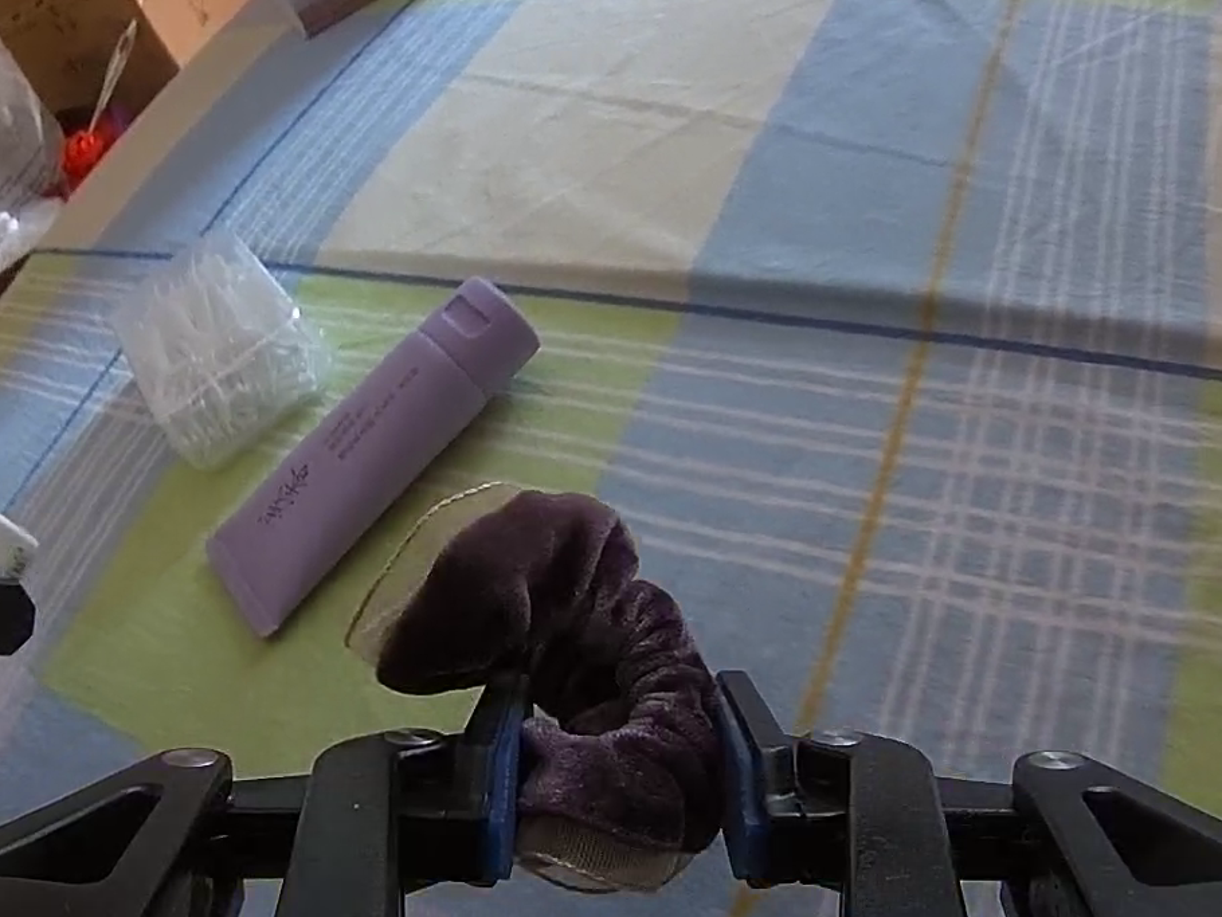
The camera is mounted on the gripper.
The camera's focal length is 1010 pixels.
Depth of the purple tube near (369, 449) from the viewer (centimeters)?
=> 26.3
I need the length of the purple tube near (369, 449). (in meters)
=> 0.112
